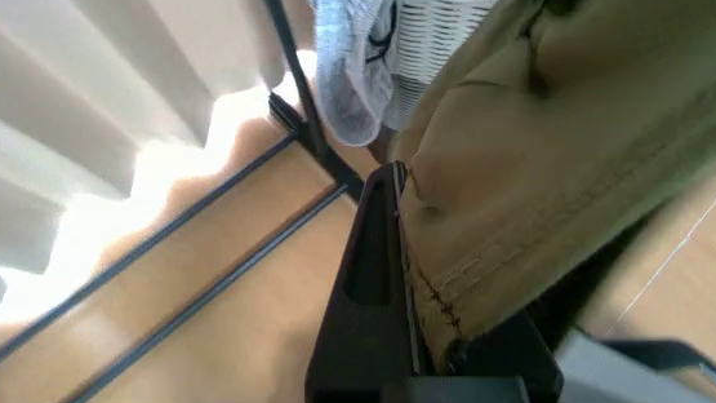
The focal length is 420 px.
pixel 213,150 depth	89 cm
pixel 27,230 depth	75 cm
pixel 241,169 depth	86 cm
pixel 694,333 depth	66 cm
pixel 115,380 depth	73 cm
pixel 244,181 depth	86 cm
